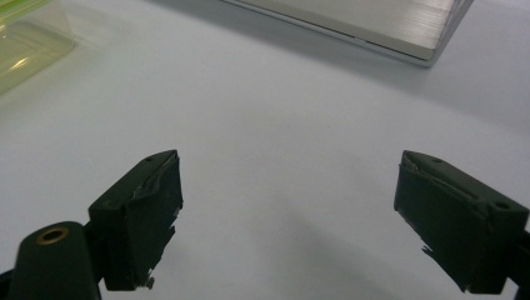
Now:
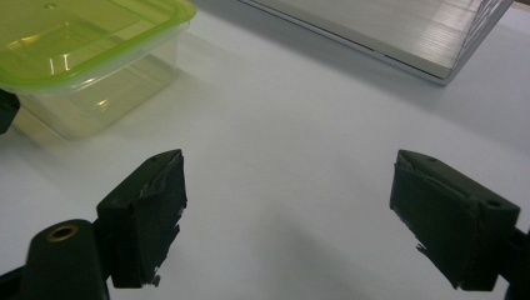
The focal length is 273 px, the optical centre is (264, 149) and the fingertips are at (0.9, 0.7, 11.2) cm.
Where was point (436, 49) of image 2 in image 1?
[419, 30]
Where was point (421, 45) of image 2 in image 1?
[403, 28]
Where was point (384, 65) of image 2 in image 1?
[366, 52]
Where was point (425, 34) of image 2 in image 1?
[406, 16]
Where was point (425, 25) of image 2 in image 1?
[406, 7]
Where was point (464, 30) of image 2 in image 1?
[447, 9]
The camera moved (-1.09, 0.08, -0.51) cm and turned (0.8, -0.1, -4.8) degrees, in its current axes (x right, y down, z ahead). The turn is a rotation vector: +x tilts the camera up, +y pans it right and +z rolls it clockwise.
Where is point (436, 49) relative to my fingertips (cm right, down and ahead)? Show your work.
Match in image 1: (419, 30)
Lens distortion: small
With the camera's turn undone = (419, 30) rotated by (-0.8, 0.1, 4.8) degrees = (428, 48)
Parallax in x = 428 - 436 = -8 px, too small to triangulate
Depth by eye ≈ 22.9 cm
Right of the camera ≈ 14.6 cm
Down from the camera ≈ -8.5 cm
From the fingertips = (right, down, depth) - fingertips = (14.6, -8.5, 22.9) - (0.9, 0.7, 11.2) = (13.7, -9.2, 11.7) cm
Would the fingertips close on that exact spot? no
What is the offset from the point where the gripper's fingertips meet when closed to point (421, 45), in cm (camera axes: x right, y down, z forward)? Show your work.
Match in image 1: (403, 28)
Lens distortion: small
With the camera's turn undone = (403, 28) rotated by (-0.8, 0.1, 4.8) degrees = (412, 44)
Parallax in x = 412 - 421 = -9 px, too small to triangulate
Depth by eye ≈ 23.1 cm
Right of the camera ≈ 13.5 cm
Down from the camera ≈ -8.9 cm
From the fingertips = (right, down, depth) - fingertips = (13.5, -8.9, 23.1) - (0.9, 0.7, 11.2) = (12.6, -9.6, 11.9) cm
Would the fingertips close on that exact spot? no
